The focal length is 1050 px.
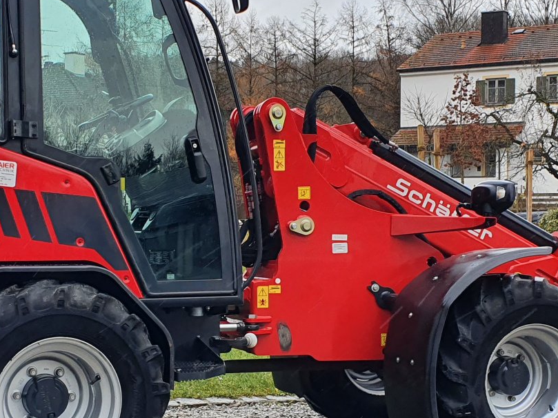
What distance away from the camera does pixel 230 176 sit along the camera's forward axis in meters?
4.91

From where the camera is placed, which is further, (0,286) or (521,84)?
(521,84)

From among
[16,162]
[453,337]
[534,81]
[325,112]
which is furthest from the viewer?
[534,81]

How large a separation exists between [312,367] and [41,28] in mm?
2255

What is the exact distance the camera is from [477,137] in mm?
33107

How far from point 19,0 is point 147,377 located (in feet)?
5.58

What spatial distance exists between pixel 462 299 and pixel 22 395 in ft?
7.36

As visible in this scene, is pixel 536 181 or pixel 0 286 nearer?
pixel 0 286

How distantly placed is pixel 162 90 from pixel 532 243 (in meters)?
2.37

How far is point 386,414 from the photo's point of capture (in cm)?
623

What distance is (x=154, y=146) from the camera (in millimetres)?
4739

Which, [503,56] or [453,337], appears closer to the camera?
[453,337]

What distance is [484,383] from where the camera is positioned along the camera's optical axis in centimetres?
520

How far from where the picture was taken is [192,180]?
4.82m

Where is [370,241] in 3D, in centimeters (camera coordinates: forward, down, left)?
(552, 17, -47)

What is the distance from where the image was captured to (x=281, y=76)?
1492 inches

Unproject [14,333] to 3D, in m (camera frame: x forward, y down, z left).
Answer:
(4.19, 0.51, 1.08)

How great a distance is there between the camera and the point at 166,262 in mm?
4750

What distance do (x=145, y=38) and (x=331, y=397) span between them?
2.65 meters

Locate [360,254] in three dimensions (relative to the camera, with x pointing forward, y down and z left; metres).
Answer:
(5.48, 0.23, -0.42)

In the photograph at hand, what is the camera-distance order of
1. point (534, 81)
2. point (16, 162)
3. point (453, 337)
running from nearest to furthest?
point (16, 162) → point (453, 337) → point (534, 81)

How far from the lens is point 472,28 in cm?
5664

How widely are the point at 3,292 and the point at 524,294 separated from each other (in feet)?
8.43
